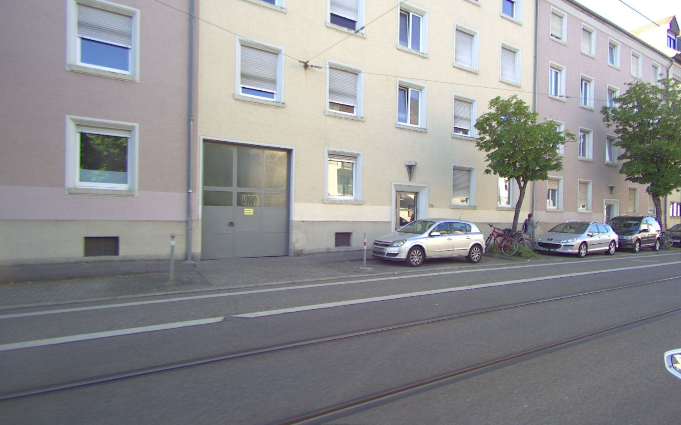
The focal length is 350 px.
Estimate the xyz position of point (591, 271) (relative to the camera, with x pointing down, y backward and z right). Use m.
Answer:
(1.51, -9.61, 6.83)

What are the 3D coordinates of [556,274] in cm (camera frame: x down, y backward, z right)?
(149, -909, 556)

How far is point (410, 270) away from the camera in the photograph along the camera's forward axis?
32.9ft

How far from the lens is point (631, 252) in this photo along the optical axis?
1623 centimetres

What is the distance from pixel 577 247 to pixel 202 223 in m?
14.7

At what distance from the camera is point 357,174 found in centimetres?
1378

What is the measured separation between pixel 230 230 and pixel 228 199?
991mm

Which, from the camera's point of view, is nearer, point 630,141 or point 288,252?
point 288,252

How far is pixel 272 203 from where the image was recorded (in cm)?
1457

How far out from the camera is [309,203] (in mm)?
12750

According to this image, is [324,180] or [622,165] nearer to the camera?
[324,180]

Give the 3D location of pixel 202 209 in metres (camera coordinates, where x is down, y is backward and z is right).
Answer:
(-0.19, -11.19, -4.50)

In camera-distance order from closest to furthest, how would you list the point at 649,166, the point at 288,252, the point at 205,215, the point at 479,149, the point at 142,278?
the point at 142,278, the point at 205,215, the point at 288,252, the point at 479,149, the point at 649,166

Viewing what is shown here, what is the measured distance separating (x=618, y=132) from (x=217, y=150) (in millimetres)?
23841

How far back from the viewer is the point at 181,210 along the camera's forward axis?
10622 mm

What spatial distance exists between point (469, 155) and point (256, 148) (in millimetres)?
10355

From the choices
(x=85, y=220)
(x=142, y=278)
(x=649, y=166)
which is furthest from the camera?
(x=649, y=166)

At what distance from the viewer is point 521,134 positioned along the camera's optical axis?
39.9 ft

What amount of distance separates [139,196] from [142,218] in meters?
0.61

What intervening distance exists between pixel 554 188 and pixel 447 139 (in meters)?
9.35

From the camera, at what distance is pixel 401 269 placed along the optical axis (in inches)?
390

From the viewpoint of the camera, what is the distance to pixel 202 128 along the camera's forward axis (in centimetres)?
1088
